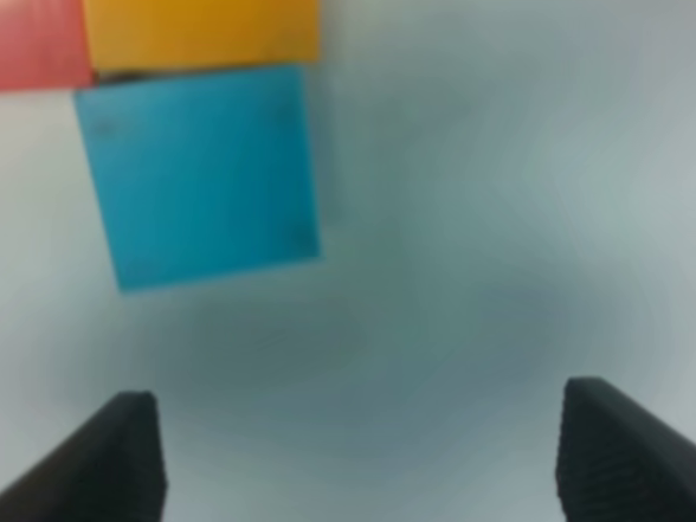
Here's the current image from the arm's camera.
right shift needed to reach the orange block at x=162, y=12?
no
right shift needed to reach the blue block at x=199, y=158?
no
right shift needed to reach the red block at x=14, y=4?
no
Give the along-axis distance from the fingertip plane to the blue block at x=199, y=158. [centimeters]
approx. 2.6 centimeters
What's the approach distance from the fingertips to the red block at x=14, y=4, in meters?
approx. 0.024 meters
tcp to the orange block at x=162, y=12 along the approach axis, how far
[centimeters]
approx. 2.7 centimeters
